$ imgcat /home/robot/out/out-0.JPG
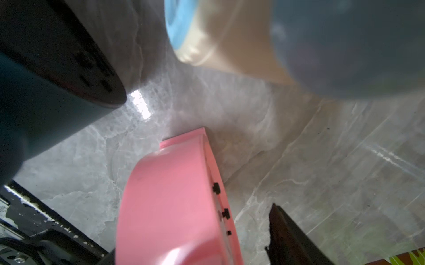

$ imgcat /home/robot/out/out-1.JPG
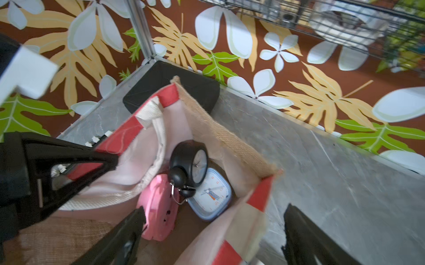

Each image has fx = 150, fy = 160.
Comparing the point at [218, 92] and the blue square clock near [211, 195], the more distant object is the point at [218, 92].
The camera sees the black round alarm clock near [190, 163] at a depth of 10.8 inches.
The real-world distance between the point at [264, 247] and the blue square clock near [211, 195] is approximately 5.9 inches.
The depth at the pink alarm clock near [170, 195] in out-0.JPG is 2.8 inches.
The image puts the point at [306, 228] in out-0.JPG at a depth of 8.8 inches.
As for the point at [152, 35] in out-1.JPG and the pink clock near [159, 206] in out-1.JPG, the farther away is the point at [152, 35] in out-1.JPG.
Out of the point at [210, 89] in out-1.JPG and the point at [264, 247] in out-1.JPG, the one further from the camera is the point at [210, 89] in out-1.JPG.
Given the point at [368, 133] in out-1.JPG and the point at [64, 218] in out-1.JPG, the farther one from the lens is the point at [368, 133] in out-1.JPG.
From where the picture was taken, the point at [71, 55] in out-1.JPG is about 16.5 inches away.
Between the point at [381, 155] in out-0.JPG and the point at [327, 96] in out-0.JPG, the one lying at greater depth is the point at [381, 155] in out-0.JPG.
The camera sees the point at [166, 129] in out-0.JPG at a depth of 4.9 inches.
